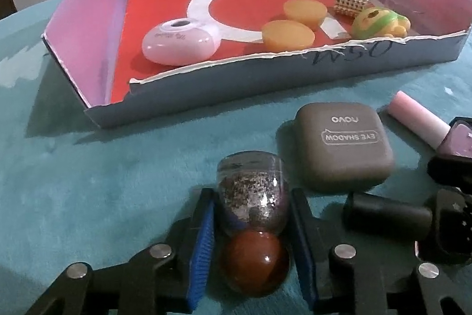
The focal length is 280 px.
**Question:** Would nudging the green-and-yellow toy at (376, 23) rightward in the camera's view give it more room from the white oval gadget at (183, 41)? Format: JSON
**Answer:** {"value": "yes"}

**Question:** Taking x as the pixel column, increasing rightward, which object would argmin over x return: the green-and-yellow toy or the white oval gadget? Format: JSON
**Answer:** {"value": "the white oval gadget"}

**Question:** Pushing the pink-walled box at (82, 35) rightward: does that bring it nearer the image centre? Format: JSON
**Answer:** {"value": "yes"}

